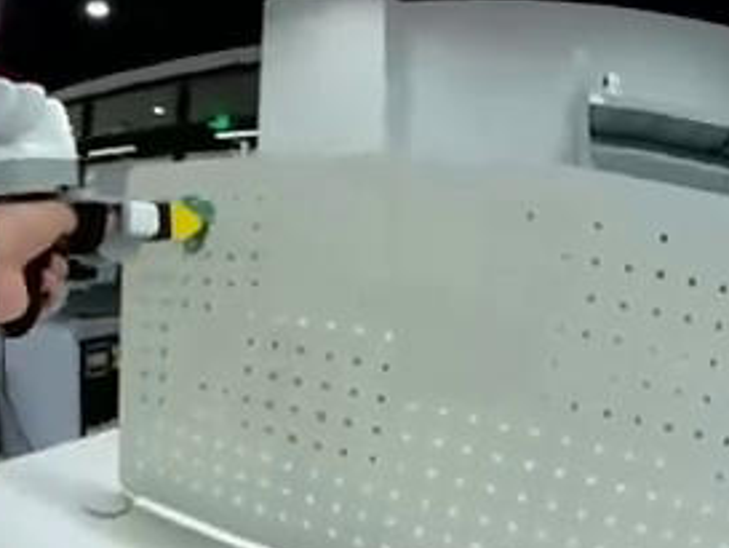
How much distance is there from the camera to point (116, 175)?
4.289 meters

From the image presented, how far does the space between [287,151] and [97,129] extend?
241.8 cm

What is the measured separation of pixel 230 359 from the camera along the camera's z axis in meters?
0.502

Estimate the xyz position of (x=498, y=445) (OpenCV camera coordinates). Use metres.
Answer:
(0.107, 0.124, 0.412)

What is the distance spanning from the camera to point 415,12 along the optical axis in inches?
117.09

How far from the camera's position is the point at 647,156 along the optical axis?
2.518 m

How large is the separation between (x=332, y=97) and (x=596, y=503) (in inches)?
105.90

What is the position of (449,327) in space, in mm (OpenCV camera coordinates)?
(66, 39, 429)

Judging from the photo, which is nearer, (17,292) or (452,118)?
(17,292)

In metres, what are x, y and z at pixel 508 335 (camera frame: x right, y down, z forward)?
(0.108, 0.041, 0.412)

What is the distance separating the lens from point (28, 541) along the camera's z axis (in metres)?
0.421

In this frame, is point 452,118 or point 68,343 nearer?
point 68,343

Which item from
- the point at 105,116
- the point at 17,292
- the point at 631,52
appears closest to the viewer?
the point at 17,292

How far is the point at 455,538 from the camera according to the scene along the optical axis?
0.420 m

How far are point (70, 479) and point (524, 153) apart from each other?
8.623 ft

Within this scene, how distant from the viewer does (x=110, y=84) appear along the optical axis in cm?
433.2

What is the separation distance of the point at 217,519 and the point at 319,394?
0.179 m

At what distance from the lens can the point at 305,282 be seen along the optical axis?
474 millimetres

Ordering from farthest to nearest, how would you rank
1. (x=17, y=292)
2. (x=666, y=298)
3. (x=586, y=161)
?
(x=586, y=161) > (x=666, y=298) > (x=17, y=292)

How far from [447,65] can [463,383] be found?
110.09 inches

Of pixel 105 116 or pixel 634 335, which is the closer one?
pixel 634 335

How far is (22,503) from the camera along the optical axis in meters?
0.492

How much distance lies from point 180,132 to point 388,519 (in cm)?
411.3
